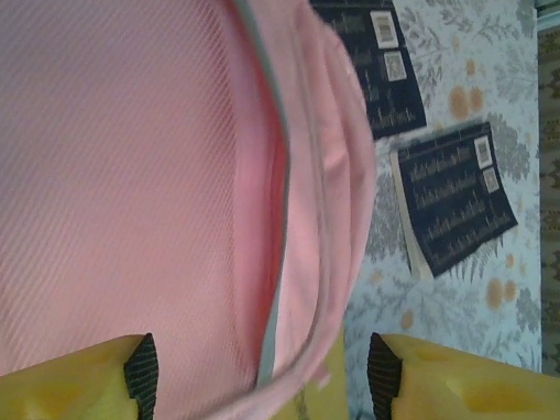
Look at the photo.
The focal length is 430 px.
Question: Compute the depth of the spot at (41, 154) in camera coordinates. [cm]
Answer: around 14.4 cm

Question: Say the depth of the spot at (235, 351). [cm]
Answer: around 17.8 cm

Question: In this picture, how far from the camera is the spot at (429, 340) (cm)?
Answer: around 46.0 cm

